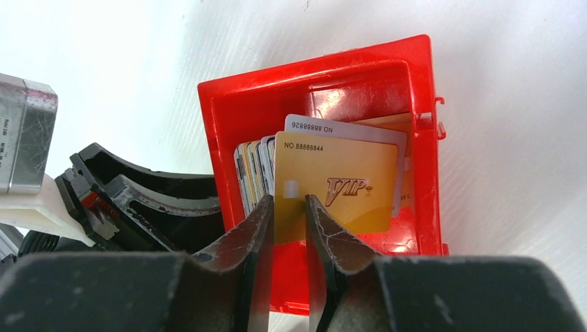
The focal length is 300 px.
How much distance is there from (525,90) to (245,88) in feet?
0.517

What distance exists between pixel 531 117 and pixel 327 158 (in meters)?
0.124

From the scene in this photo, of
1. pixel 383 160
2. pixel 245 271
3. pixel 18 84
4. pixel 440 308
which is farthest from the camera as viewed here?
pixel 383 160

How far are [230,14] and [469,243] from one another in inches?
9.44

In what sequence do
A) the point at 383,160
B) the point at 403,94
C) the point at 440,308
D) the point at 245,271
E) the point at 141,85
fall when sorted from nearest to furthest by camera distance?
the point at 440,308, the point at 245,271, the point at 383,160, the point at 403,94, the point at 141,85

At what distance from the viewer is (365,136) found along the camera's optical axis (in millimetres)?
157

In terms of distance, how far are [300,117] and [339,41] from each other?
0.306 feet

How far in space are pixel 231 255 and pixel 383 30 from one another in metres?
0.176

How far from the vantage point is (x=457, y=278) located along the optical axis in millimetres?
32

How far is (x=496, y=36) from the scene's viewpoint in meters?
0.168

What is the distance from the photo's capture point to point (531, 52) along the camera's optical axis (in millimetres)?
164

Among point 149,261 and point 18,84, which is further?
point 18,84

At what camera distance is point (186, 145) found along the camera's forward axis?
0.280 metres

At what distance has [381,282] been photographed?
33 mm

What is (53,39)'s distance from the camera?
32.2 cm

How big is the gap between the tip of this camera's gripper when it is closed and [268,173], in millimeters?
26

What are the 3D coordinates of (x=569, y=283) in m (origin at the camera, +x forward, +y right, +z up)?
(0.181, 0.168, -0.071)

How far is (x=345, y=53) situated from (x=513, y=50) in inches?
4.03

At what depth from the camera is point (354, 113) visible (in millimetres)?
200

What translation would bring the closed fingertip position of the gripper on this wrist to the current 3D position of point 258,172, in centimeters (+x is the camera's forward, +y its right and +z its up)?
(2.2, -1.7, 1.4)

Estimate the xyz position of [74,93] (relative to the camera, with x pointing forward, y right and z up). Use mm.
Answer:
(330, -242, 82)

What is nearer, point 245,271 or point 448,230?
point 245,271

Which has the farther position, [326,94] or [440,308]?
[326,94]

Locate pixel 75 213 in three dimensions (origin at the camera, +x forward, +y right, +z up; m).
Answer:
(0.142, -0.104, -0.022)

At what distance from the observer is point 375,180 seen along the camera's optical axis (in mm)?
161

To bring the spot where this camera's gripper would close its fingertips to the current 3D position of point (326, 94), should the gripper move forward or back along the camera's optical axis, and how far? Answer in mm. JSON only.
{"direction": "forward", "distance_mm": 55}

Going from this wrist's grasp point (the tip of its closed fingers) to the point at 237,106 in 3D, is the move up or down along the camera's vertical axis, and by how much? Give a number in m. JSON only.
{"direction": "up", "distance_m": 0.052}
